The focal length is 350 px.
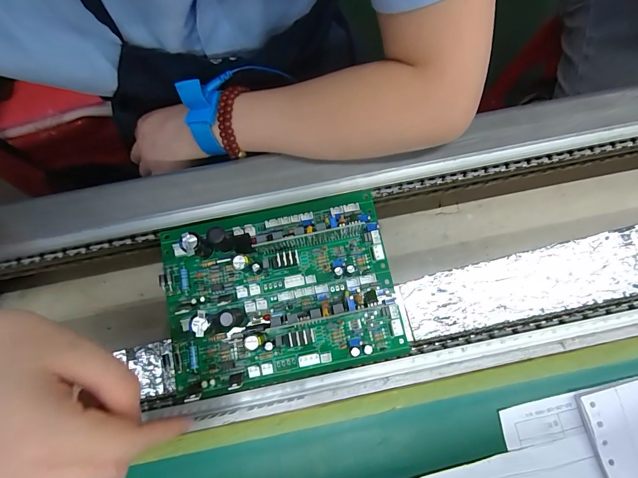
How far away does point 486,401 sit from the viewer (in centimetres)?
24.2

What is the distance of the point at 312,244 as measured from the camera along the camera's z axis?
286 mm

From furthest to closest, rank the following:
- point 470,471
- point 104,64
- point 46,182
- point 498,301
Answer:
1. point 46,182
2. point 498,301
3. point 104,64
4. point 470,471

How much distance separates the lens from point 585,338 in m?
0.252

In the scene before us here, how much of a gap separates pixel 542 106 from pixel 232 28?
268 millimetres

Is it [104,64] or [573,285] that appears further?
[573,285]

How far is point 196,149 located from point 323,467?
26.6 centimetres

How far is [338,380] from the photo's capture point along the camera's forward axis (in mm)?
257

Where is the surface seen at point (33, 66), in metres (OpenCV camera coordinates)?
(-0.198, -0.120, 0.247)

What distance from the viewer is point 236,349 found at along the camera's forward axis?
27.0 centimetres

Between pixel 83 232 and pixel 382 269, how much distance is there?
0.794 feet

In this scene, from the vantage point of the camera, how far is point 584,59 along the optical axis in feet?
1.747

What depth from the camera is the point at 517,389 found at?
242mm

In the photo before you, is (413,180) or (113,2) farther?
(413,180)

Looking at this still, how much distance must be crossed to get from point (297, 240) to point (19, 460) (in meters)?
0.198

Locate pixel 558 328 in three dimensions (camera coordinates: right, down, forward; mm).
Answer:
(182, 68, 260)

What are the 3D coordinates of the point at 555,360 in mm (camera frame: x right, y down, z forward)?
(170, 87, 245)

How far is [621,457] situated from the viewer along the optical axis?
0.746ft

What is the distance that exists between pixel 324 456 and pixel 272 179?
0.211 m

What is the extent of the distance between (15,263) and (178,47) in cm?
22.2

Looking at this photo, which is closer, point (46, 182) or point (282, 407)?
point (282, 407)

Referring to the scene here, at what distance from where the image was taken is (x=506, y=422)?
0.788 ft

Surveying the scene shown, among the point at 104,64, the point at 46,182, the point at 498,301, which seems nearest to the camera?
the point at 104,64
